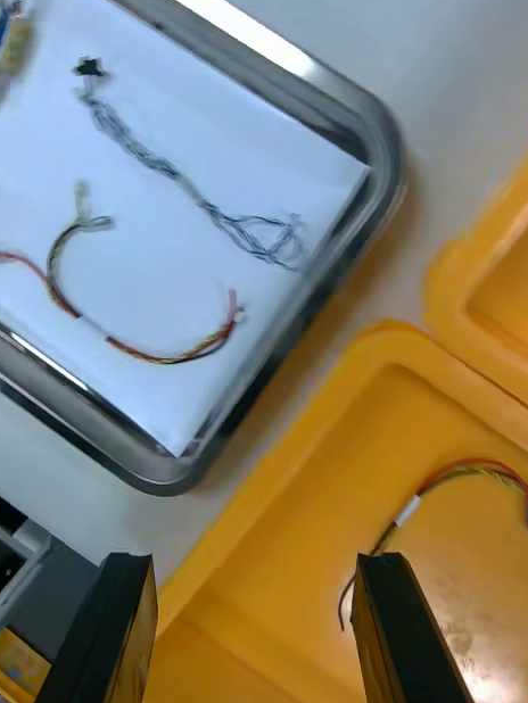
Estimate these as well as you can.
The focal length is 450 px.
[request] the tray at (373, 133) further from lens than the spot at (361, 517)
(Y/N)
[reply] N
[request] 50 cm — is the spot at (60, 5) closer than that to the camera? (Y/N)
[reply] Y
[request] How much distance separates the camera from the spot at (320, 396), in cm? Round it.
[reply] ~21 cm
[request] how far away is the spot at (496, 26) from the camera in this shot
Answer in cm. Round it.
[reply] ~21 cm
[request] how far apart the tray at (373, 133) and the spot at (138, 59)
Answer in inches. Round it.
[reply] ~6 in
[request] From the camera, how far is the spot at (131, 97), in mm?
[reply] ~250 mm
